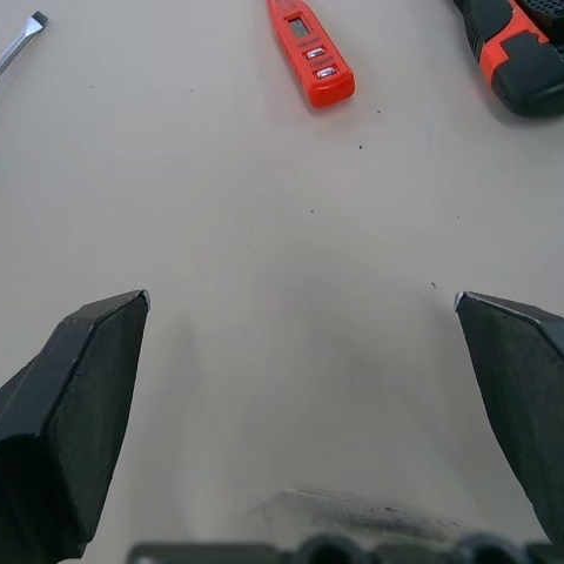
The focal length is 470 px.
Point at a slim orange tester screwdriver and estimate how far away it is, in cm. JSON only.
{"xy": [324, 73], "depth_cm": 15.4}
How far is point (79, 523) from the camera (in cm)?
6.5
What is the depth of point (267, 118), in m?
0.161
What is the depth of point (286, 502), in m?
0.098
